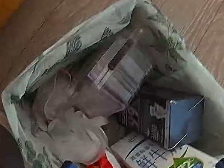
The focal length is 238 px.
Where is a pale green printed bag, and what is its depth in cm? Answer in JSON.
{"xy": [178, 48], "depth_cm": 26.4}
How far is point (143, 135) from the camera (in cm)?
32.1
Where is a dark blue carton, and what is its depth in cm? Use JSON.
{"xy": [171, 120], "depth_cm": 27.3}
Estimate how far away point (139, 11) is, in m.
0.252
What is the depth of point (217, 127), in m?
0.319
